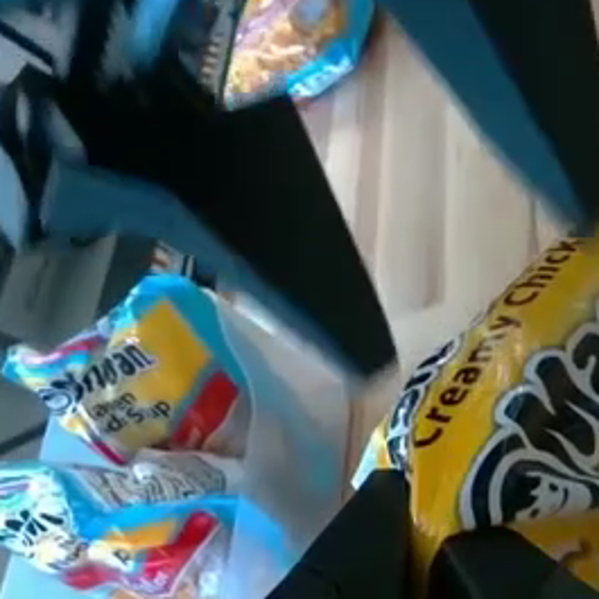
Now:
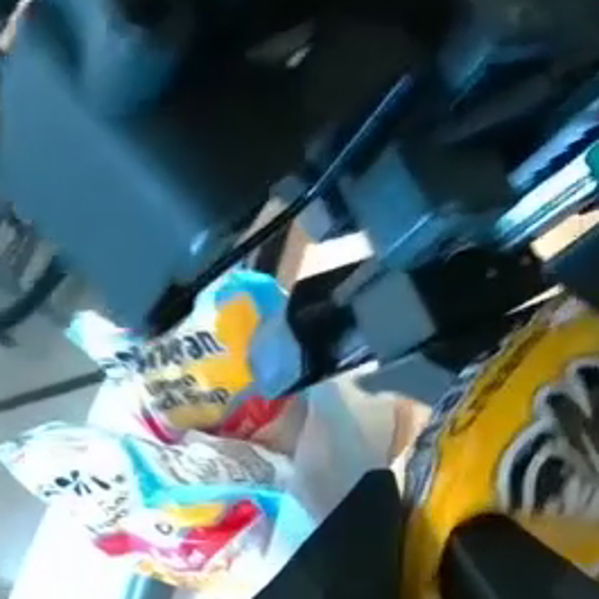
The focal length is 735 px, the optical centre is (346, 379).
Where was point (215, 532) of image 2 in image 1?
[175, 549]
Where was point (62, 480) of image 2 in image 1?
[13, 522]
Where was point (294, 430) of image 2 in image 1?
[242, 431]
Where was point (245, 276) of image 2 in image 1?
[158, 281]
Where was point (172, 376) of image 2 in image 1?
[111, 397]
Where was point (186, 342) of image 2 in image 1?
[116, 360]
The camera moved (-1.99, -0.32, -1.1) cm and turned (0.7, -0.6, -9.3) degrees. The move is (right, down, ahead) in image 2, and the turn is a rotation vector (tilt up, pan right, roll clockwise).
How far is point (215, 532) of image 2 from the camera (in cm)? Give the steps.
Same point in image 1: (175, 549)
Lens distortion: small
With the camera's turn undone = (175, 549) rotated by (-0.7, 0.6, 9.3) degrees = (157, 529)
Parallax in x = 157 - 215 = -58 px
Pixels from centre = 157 - 346 = -189 px
Depth = (focal length * move right - pixels from centre * move ahead) / parallax = (735 * (-1.99) - (-189) * (-1.1)) / (-58) = (-1462.65 - 207.9) / (-58) = -1670.55 / (-58) = 28.8 cm
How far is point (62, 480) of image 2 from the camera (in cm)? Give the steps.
Same point in image 1: (13, 522)
Lens distortion: small
With the camera's turn undone = (13, 522) rotated by (-0.7, 0.6, 9.3) degrees = (2, 476)
Parallax in x = 2 - 62 = -60 px
Pixels from centre = 2 - 346 = -344 px
Depth = (focal length * move right - pixels from centre * move ahead) / parallax = (735 * (-1.99) - (-344) * (-1.1)) / (-60) = (-1462.65 - 378.4) / (-60) = -1841.05 / (-60) = 30.7 cm
